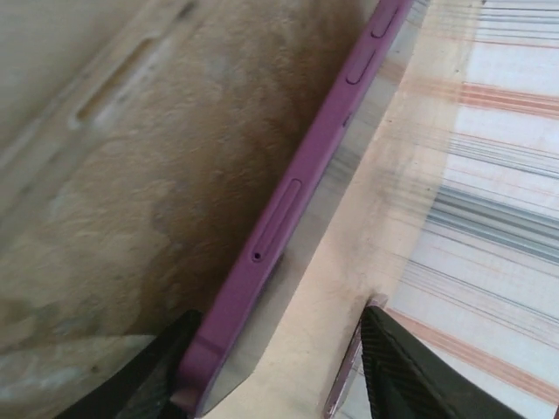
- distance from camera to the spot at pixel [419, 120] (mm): 274
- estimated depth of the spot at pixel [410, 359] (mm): 67
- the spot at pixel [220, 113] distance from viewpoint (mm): 76
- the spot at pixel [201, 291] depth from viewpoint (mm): 94
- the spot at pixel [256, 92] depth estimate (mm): 84
